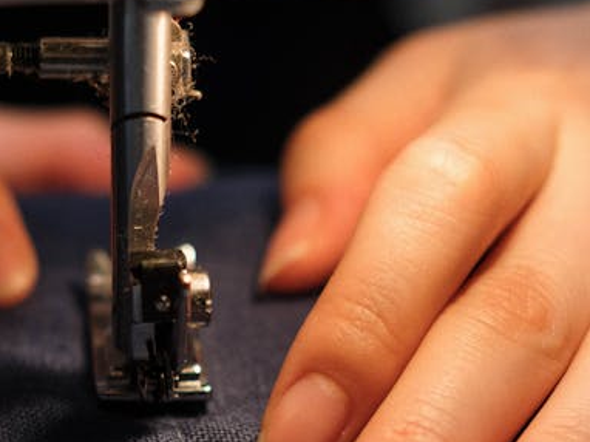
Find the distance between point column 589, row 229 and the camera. 35.9 centimetres
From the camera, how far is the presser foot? 33.9 centimetres
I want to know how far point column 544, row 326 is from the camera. 34.3 centimetres
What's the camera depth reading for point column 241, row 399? 35.4 centimetres
